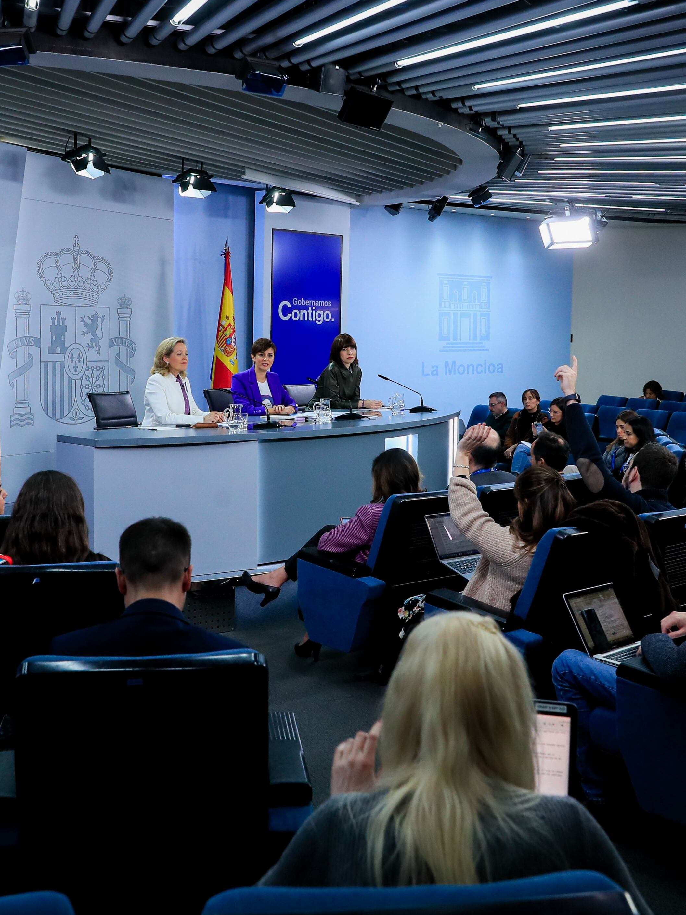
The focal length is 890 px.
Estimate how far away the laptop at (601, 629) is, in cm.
330.1
